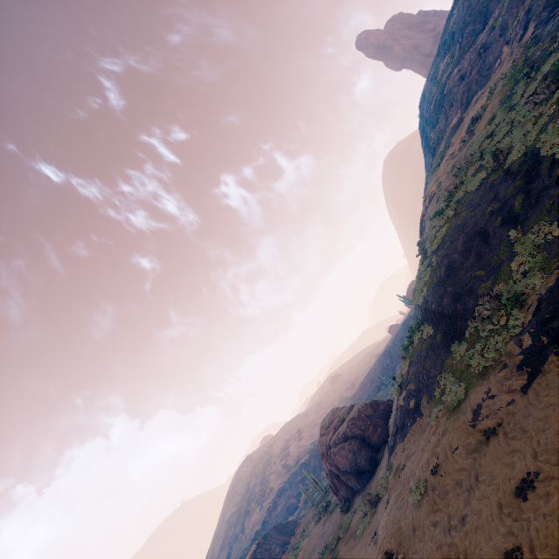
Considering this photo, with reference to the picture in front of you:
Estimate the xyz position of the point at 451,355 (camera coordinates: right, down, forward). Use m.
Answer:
(7.84, 3.45, 12.77)

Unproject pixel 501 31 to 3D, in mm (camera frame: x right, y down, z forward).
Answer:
(21598, -24144, 27156)

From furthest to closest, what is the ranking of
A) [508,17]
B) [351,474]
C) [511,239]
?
1. [508,17]
2. [351,474]
3. [511,239]

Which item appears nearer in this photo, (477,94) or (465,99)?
(477,94)

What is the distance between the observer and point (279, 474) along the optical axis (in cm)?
6619

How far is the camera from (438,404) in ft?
39.6

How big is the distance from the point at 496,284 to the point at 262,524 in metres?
67.0

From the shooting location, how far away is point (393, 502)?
11.6m

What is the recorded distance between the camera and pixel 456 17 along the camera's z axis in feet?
130

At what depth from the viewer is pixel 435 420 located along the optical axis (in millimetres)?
11336

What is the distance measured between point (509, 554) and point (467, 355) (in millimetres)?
6930

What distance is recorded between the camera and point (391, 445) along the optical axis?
1572cm

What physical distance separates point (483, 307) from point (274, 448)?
82312mm

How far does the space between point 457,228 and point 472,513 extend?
41.0ft

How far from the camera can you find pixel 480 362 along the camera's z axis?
9.91 m

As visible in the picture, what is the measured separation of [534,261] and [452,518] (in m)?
8.36

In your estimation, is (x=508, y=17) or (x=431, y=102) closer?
(x=508, y=17)

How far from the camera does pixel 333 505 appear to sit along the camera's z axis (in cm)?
2605

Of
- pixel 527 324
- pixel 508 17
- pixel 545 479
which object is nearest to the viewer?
pixel 545 479

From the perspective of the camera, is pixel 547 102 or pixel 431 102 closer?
pixel 547 102

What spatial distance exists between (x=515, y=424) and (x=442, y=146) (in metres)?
35.2

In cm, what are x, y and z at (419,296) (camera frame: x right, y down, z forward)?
(827, 100, 1648)

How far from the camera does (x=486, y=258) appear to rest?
1229 centimetres
